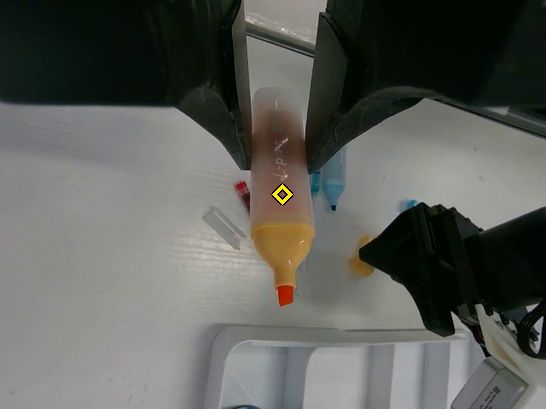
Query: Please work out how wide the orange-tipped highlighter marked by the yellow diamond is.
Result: ~0.9 inches.
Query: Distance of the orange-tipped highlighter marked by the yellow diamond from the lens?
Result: ~4.9 inches.
